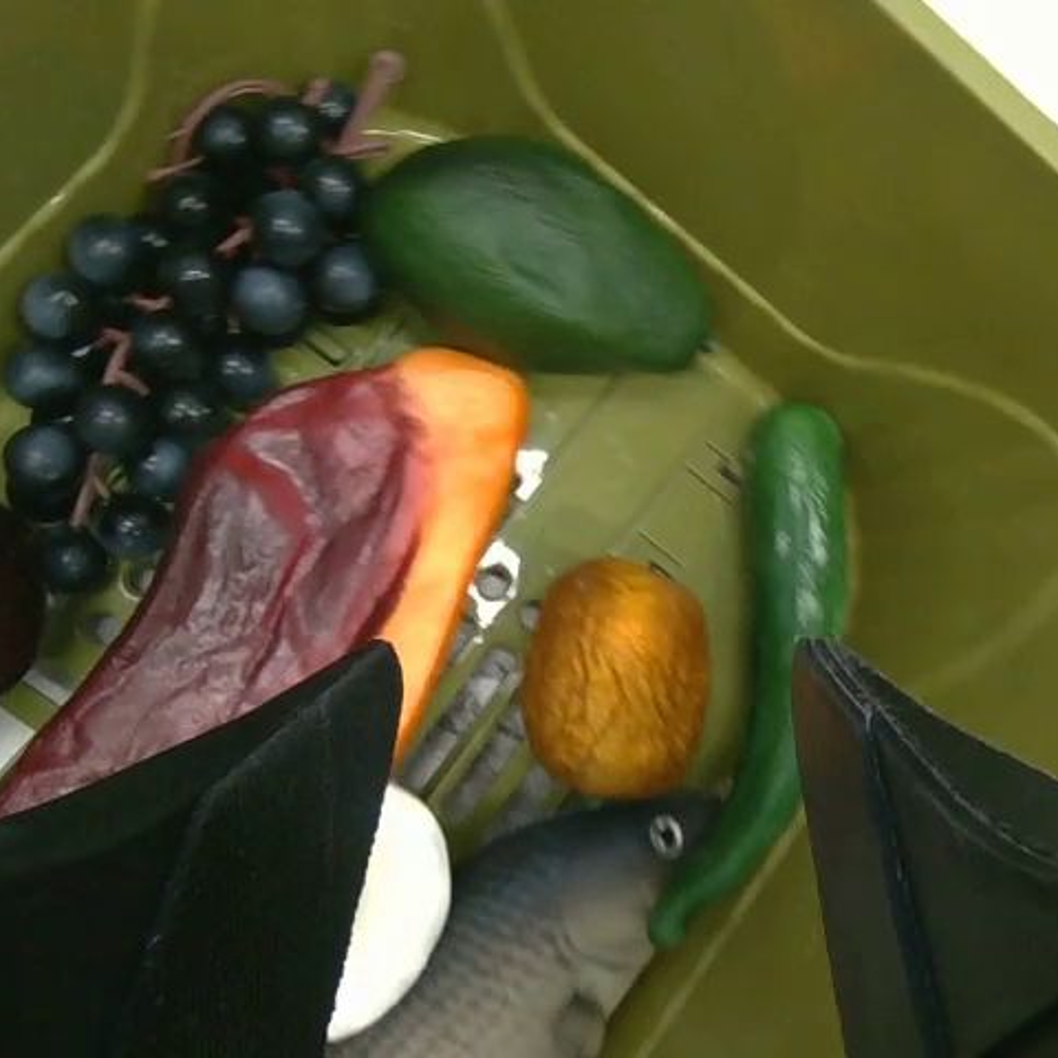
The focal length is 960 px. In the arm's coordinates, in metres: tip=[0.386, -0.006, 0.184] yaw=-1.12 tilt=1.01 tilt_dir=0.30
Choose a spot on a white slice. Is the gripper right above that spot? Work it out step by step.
White slice: at (402, 913)
Going straight down, the gripper lands at: (497, 657)
Offset right in the picture ≈ -0.027 m
Offset up in the picture ≈ -0.063 m
Picture right, in the arm's axes = (cos(yaw), sin(yaw)) = (cos(-1.12), sin(-1.12)) = (0.436, -0.900)
Picture up, in the arm's axes = (-sin(yaw), cos(yaw)) = (0.900, 0.436)
Move = offset right * picture right + offset up * picture up = -0.027 * (0.436, -0.900) + (-0.063) * (0.900, 0.436) = (-0.068, -0.003) m
New position = tip + move = (0.386, -0.006) + (-0.068, -0.003) = (0.318, -0.009) m
Length of the move = sqrt((-0.068)^2 + (-0.003)^2) = 0.068 m
Lined up (within 0.02 m)? 0.068 >= 0.02, so no
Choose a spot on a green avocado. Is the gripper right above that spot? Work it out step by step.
Green avocado: at (525, 254)
Going straight down, the gripper lands at: (497, 657)
Offset right in the picture ≈ -0.002 m
Offset up in the picture ≈ 0.100 m
Picture right, in the arm's axes = (cos(yaw), sin(yaw)) = (cos(-1.12), sin(-1.12)) = (0.436, -0.900)
Picture up, in the arm's axes = (-sin(yaw), cos(yaw)) = (0.900, 0.436)
Move = offset right * picture right + offset up * picture up = -0.002 * (0.436, -0.900) + 0.100 * (0.900, 0.436) = (0.089, 0.045) m
New position = tip + move = (0.386, -0.006) + (0.089, 0.045) = (0.475, 0.039) m
Length of the move = sqrt(0.089^2 + 0.045^2) = 0.100 m
Lined up (within 0.02 m)? 0.100 >= 0.02, so no
